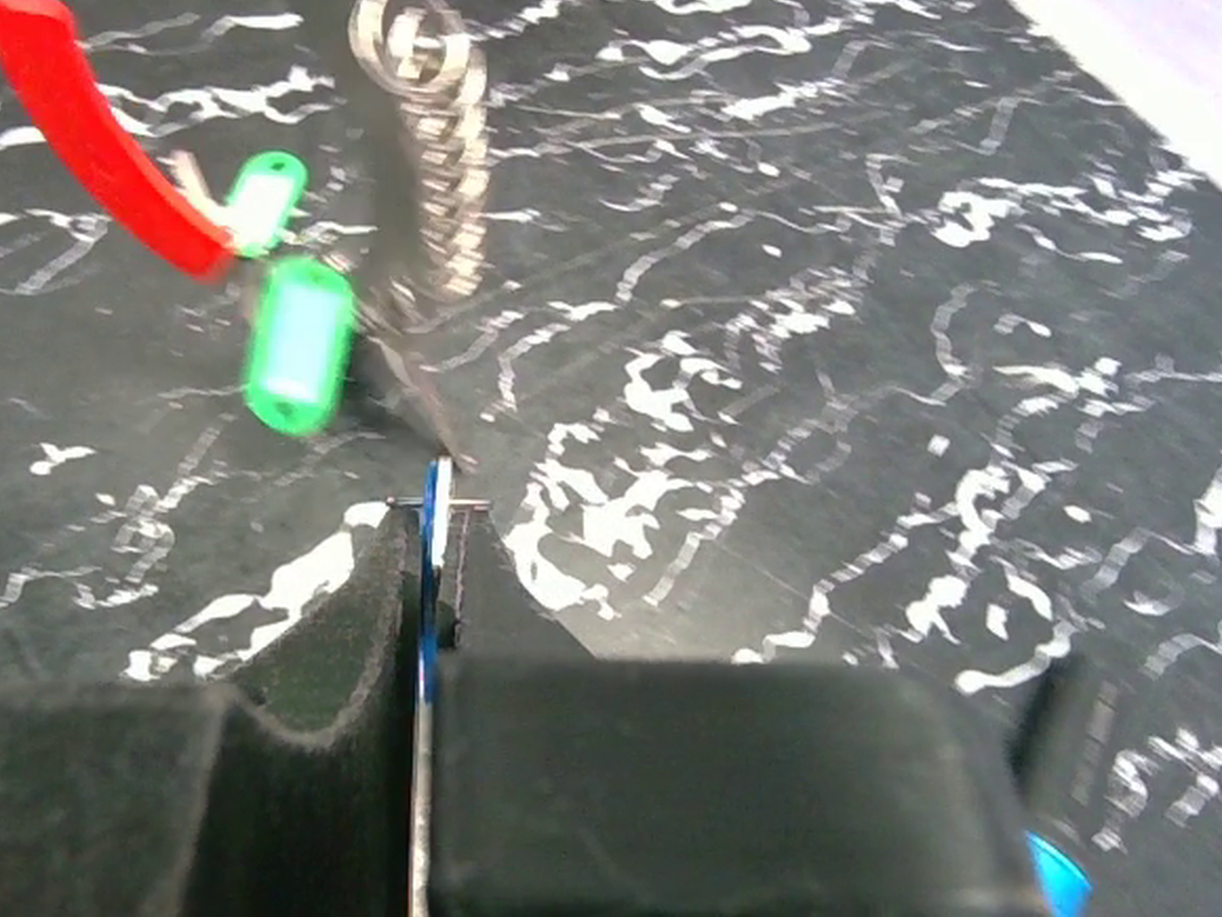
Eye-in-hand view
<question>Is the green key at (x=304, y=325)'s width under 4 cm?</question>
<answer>Yes</answer>
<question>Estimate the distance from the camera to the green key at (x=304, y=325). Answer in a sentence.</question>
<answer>The depth at the green key at (x=304, y=325) is 23.8 cm.</answer>
